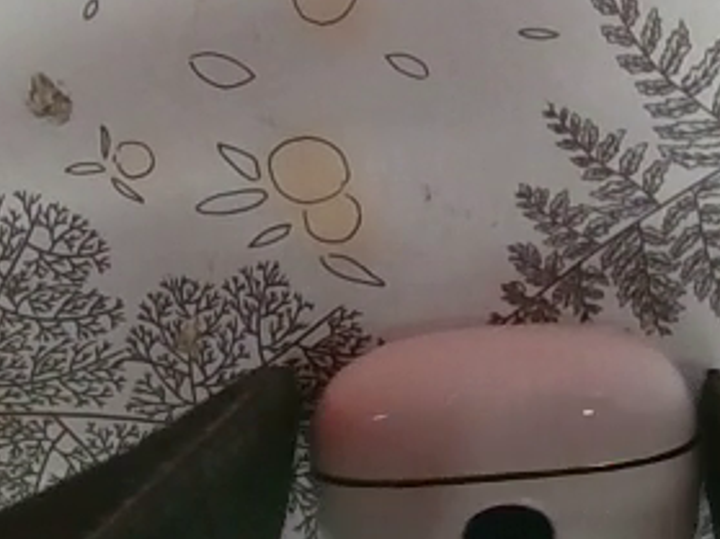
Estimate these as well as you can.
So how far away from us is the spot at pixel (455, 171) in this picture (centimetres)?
around 14.2 cm

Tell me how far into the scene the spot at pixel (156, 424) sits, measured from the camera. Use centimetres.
around 15.9 cm

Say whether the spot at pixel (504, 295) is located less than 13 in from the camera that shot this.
yes

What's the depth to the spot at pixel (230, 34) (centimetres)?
around 14.2 cm

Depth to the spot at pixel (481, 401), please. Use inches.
around 5.2 in

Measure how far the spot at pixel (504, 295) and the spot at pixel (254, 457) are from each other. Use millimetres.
around 42 mm

